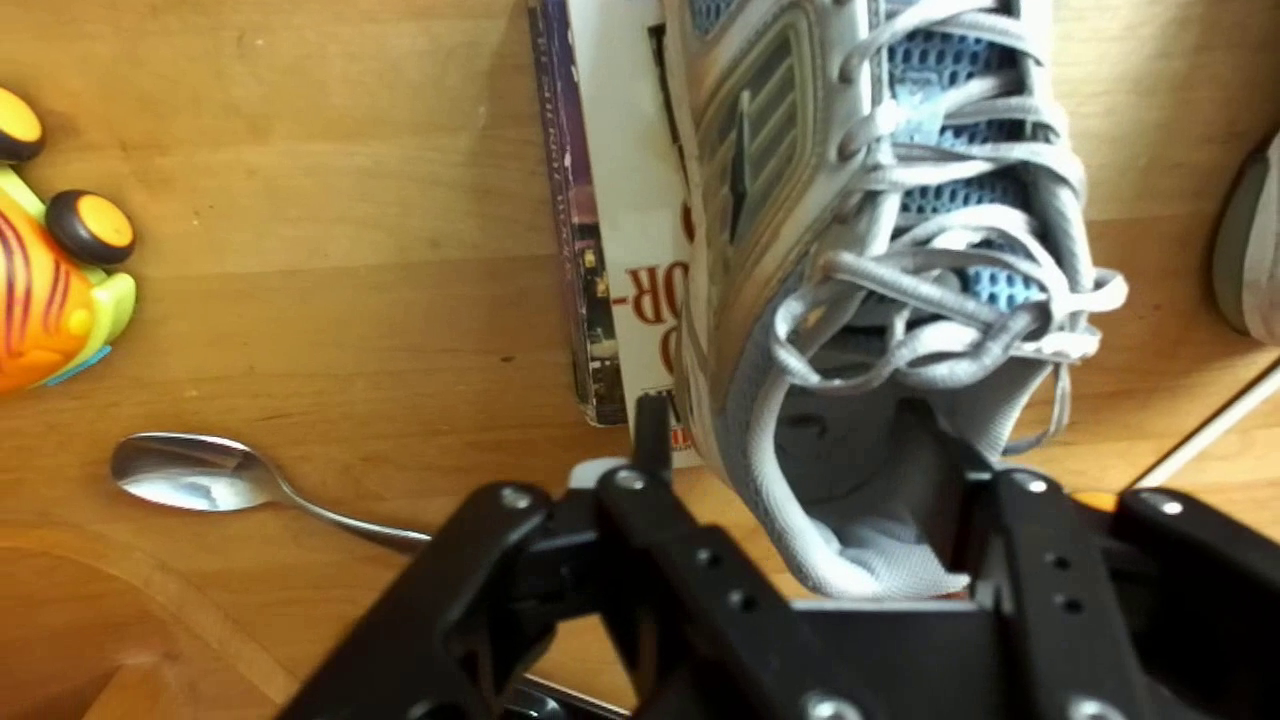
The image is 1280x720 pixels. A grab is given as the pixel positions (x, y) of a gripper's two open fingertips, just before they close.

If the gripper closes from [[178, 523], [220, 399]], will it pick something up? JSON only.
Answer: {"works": true}

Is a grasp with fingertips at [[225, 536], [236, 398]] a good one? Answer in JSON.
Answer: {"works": true}

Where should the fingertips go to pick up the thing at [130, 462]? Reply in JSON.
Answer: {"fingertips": [[209, 531], [254, 413]]}

